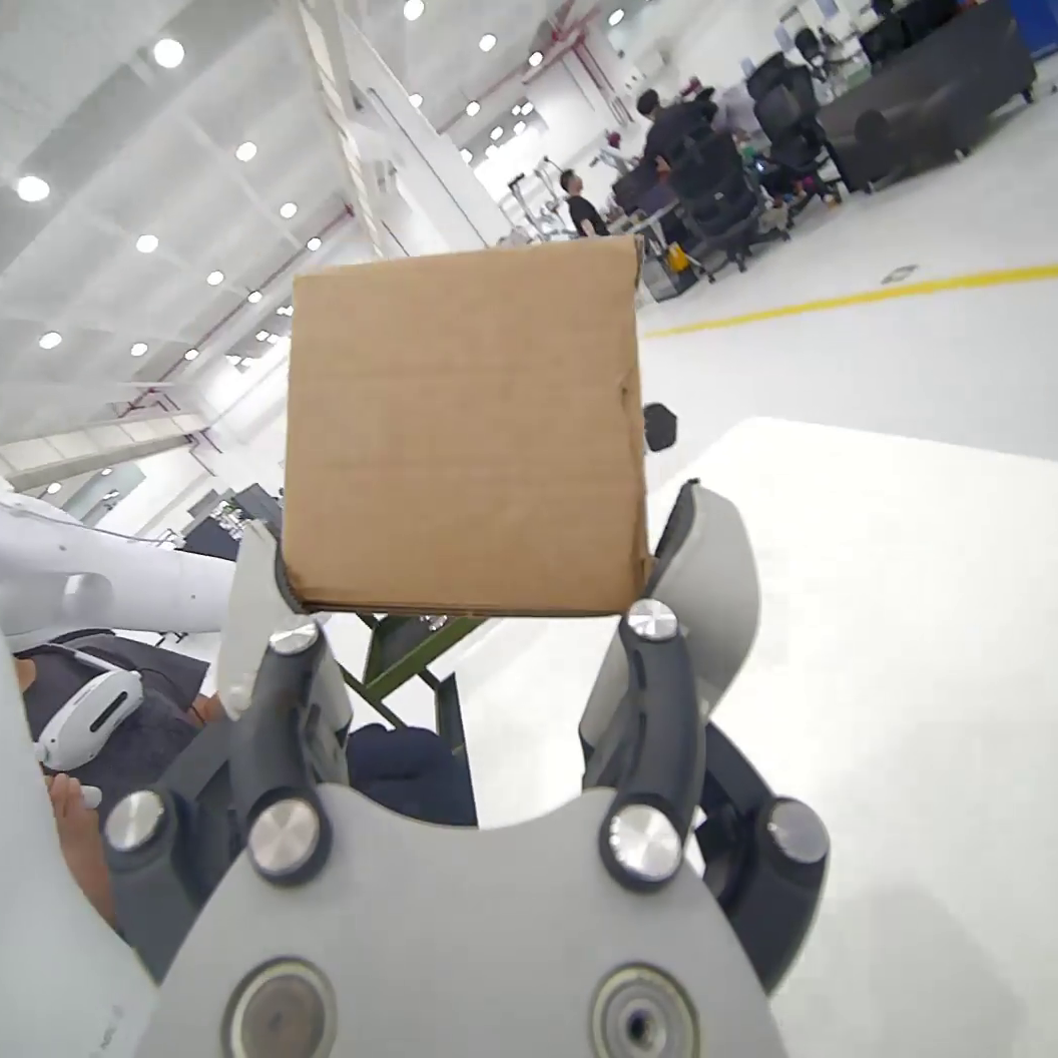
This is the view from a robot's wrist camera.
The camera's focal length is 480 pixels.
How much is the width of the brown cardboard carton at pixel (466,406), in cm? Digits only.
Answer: 8.0
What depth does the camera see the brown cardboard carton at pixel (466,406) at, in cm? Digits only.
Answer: 10.3
